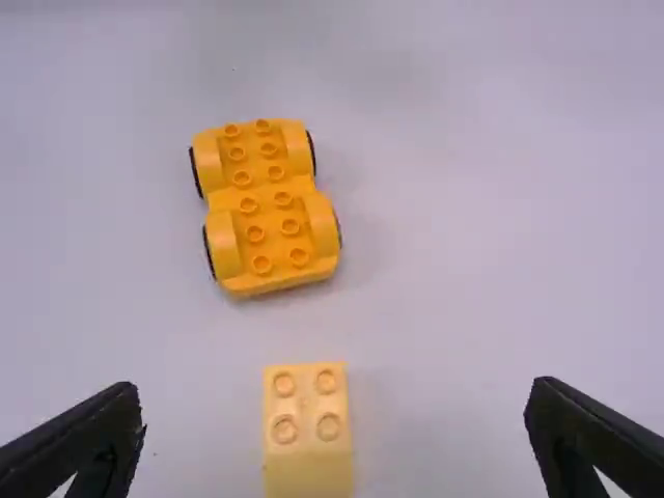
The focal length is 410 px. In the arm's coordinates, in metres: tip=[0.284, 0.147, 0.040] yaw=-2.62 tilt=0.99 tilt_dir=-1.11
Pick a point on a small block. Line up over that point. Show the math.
Small block: at (309, 425)
Going straight down, the gripper lands at: (322, 433)
Error right in the image ≈ -0.005 m
Error up in the image ≈ 0.002 m
Image right, in the arm's axes = (cos(yaw), sin(yaw)) = (cos(-2.62), sin(-2.62)) = (-0.867, -0.498)
Image up, in the arm's axes = (-sin(yaw), cos(yaw)) = (0.498, -0.867)
Move = error right × image right + error up × image up = -0.005 × (-0.867, -0.498) + 0.002 × (0.498, -0.867) = (0.005, 0.001) m
Target = tip + move = (0.284, 0.147) + (0.005, 0.001) = (0.289, 0.148) m
Length of the move = √(0.005² + 0.001²) = 0.005 m
Lined up before moving (within 0.02 m)? 0.005 < 0.02, so yes
